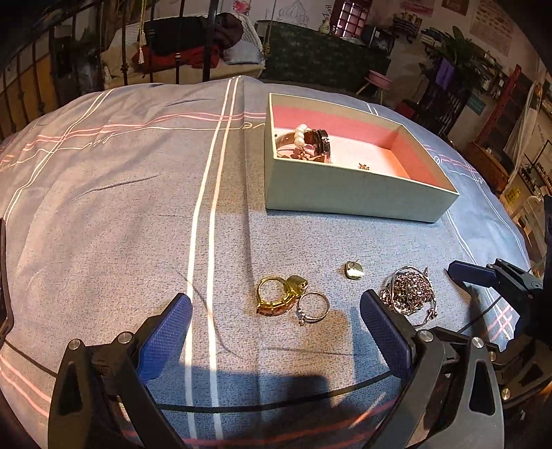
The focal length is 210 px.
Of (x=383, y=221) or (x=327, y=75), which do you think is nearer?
(x=383, y=221)

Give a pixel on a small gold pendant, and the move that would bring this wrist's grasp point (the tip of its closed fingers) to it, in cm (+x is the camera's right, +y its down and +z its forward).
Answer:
[354, 271], offset (5.6, -0.7, 1.1)

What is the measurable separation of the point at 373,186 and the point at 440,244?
0.12m

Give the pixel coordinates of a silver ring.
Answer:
(312, 307)

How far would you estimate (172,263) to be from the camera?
128mm

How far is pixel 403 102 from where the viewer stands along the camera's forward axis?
1569 mm

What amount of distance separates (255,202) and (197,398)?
5.77 inches

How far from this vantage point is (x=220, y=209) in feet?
0.54

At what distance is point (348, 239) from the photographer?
161mm

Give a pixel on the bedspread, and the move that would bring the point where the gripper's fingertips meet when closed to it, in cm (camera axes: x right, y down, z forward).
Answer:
(121, 207), offset (-13.1, -5.6, 1.4)

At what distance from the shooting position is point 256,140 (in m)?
0.23

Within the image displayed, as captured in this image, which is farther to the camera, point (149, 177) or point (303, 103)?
point (303, 103)

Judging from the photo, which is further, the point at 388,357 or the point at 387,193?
the point at 387,193

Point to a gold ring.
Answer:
(276, 297)

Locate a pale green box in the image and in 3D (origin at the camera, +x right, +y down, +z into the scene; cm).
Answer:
[345,193], at (5.5, -3.0, 15.8)

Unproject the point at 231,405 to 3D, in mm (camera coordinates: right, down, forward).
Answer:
(-23, 88, 80)

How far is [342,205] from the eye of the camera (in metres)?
0.17

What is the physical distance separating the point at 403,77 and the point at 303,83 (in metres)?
1.52

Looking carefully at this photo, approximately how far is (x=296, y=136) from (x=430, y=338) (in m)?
0.19

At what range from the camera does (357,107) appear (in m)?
0.38

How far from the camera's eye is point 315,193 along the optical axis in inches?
6.19

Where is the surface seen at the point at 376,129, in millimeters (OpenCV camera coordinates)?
(146, -149, 254)
